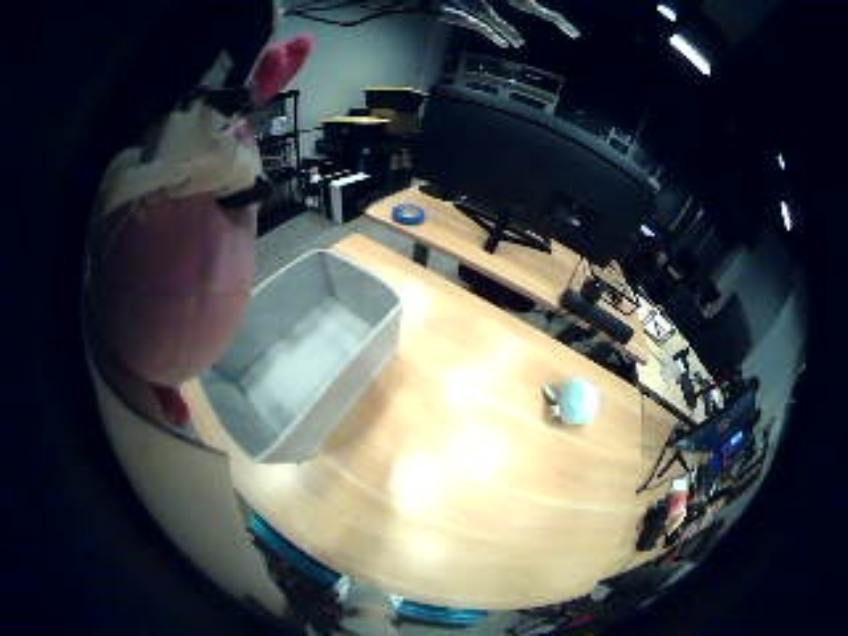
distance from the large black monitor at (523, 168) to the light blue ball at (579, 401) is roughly 650 millimetres
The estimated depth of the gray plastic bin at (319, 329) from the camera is 423 millimetres.
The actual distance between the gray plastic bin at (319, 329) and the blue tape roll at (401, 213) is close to 471 millimetres.
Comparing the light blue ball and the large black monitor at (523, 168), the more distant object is the large black monitor.
